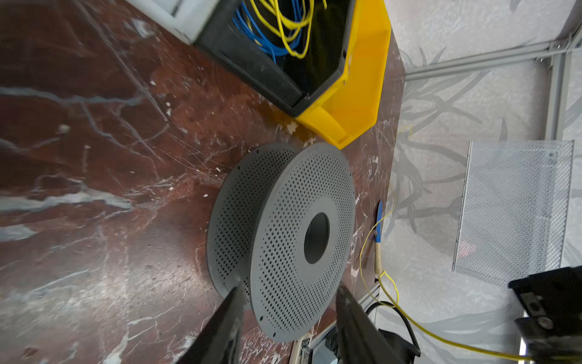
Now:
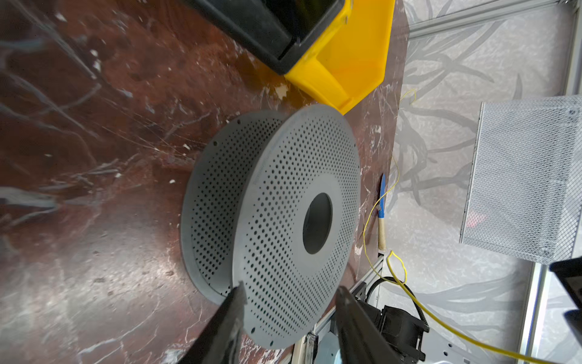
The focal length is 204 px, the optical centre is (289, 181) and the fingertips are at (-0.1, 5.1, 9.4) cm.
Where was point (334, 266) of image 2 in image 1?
[329, 278]
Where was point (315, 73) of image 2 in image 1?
[319, 117]
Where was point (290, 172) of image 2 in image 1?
[297, 194]
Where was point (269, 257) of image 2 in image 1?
[277, 259]
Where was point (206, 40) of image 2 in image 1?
[239, 92]
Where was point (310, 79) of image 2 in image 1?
[315, 121]
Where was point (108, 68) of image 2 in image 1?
[175, 114]
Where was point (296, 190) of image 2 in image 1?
[300, 209]
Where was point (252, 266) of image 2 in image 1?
[264, 264]
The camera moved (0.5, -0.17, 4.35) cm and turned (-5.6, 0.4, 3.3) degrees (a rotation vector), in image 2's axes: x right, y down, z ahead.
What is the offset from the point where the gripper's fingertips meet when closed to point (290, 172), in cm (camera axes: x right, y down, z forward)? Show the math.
Match in image 1: (297, 194)
Lens distortion: small
Without the rotation = (297, 194) rotated by (5.6, -0.4, -3.3) degrees = (296, 174)
Parallax in x = 296 - 290 = 6 px, too small to triangulate
Depth ≈ 14.5 cm
Right of the camera = (x - centre x) × depth / focal length = (290 - 289) × 14.5 / 204 = 0.1 cm
Down from the camera = (y - centre y) × depth / focal length = (172 - 181) × 14.5 / 204 = -0.6 cm
Offset = (right, down, depth) - fingertips = (0.1, -0.6, 14.5) - (-0.1, 5.1, 9.4) = (0.2, -5.7, 5.1) cm
Between the fingers? no
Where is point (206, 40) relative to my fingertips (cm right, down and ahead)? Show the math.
Match in image 1: (239, 92)
Lens distortion: small
Without the rotation = (239, 92) rotated by (5.6, -0.4, -3.3) degrees = (229, 70)
Parallax in y = 70 - 40 = 30 px
Pixels from centre = 70 - 181 = -111 px
Depth = (focal length × move down - pixels from centre × move ahead) / parallax = (204 × (-0.17) - (-111) × 4.35) / 30 = (-34.68 - (-482.85)) / 30 = 448.17 / 30 = 14.9 cm
Right of the camera ≈ -6.1 cm
Down from the camera ≈ -9.6 cm
Offset = (right, down, depth) - fingertips = (-6.1, -9.6, 14.9) - (-0.1, 5.1, 9.4) = (-6.0, -14.7, 5.5) cm
Between the fingers? no
